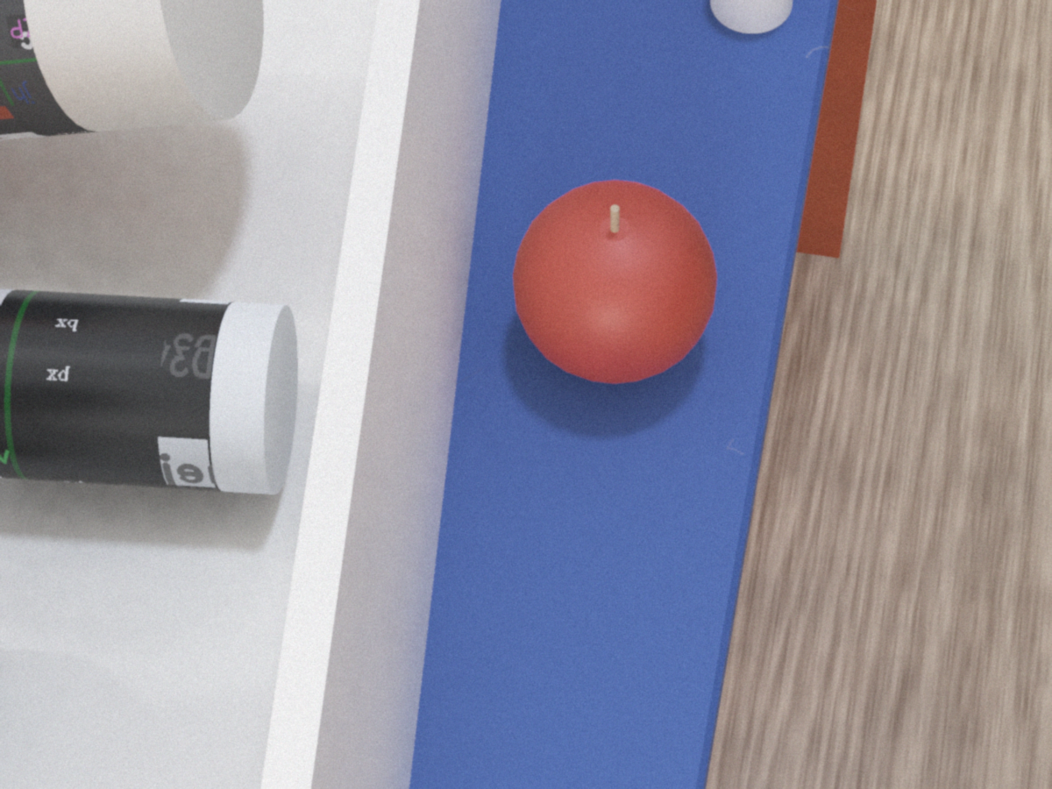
Work out how far the spot at pixel (95, 472) is from the camera's viewpoint.
a) 67.8 centimetres
b) 291.2 centimetres
c) 140.5 centimetres
Answer: a
Less than 100 centimetres from the camera: is that where the spot at pixel (82, 137) is?
a) No
b) Yes
Answer: b
How far off is the spot at pixel (61, 210) from whoever took this picture?
a) 75.8 centimetres
b) 20.0 centimetres
c) 10.2 centimetres
d) 38.9 centimetres
Answer: a
i need the depth for the spot at pixel (553, 151)
a) 146.8 centimetres
b) 76.7 centimetres
Answer: b
Under 40 centimetres from the camera, the spot at pixel (184, 494)?
a) No
b) Yes
Answer: a
Please tell me the depth of the spot at pixel (175, 11) as seen from the camera.
a) 31.3 centimetres
b) 65.8 centimetres
Answer: b
How far away does the spot at pixel (95, 531) sit from the point where this was shot?
a) 47.5 centimetres
b) 32.2 centimetres
c) 69.9 centimetres
Answer: c
